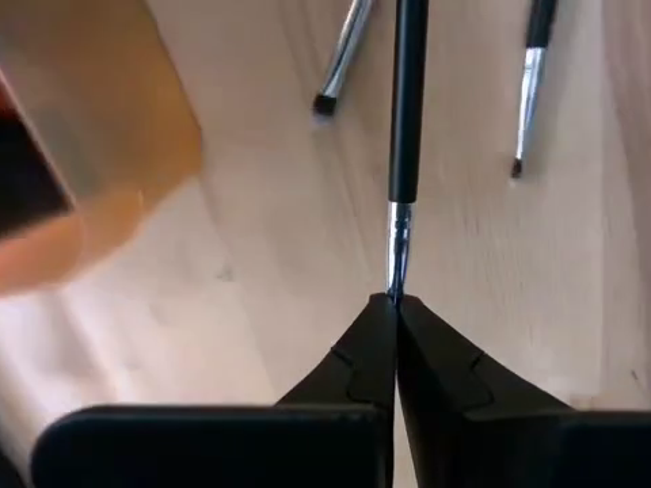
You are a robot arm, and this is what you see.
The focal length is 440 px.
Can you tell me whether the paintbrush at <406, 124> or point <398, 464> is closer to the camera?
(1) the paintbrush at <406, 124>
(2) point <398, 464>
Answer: (1) the paintbrush at <406, 124>
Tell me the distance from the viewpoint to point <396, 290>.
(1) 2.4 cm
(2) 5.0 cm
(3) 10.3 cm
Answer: (3) 10.3 cm
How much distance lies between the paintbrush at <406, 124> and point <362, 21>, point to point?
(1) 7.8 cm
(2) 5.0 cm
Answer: (2) 5.0 cm
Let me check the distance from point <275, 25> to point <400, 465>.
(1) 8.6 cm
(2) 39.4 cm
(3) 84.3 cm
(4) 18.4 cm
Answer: (4) 18.4 cm
